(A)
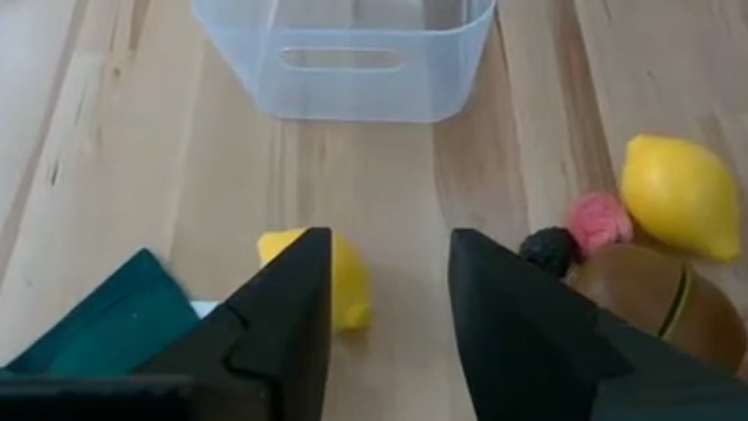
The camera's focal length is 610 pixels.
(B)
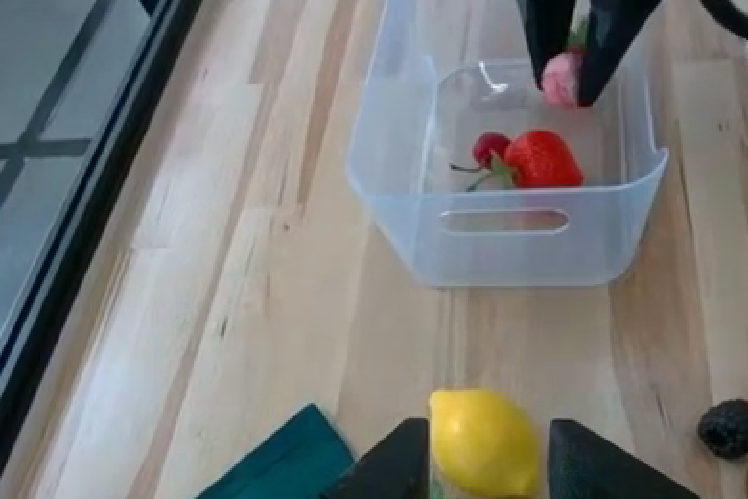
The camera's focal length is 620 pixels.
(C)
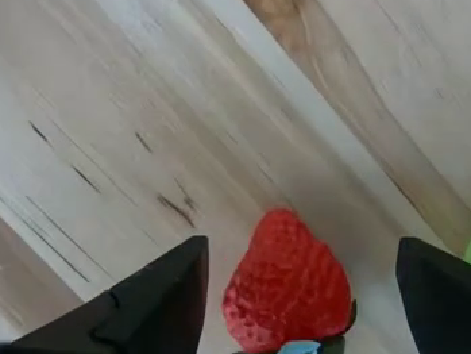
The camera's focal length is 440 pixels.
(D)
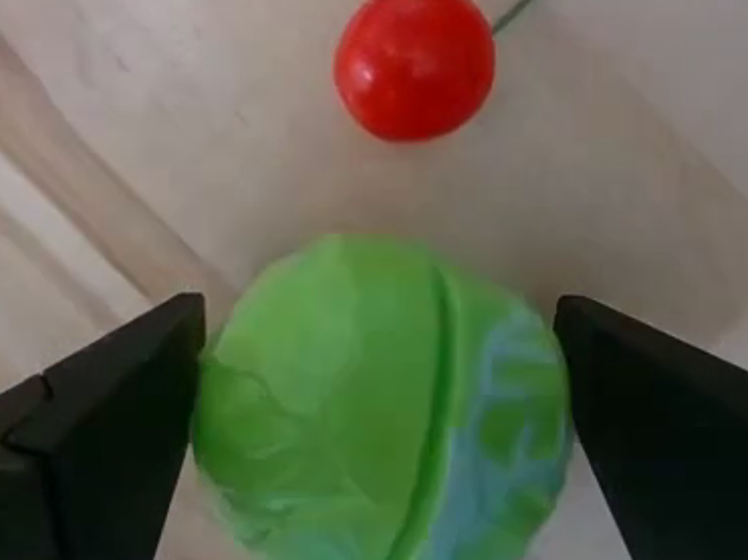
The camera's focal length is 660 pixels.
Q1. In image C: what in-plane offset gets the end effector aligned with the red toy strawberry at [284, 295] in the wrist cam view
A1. left: 0.8 cm, down: 0.0 cm

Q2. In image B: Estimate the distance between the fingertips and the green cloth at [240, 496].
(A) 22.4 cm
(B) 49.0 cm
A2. (A)

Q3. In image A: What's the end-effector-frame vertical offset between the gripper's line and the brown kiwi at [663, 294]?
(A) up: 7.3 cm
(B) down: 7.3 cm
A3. (B)

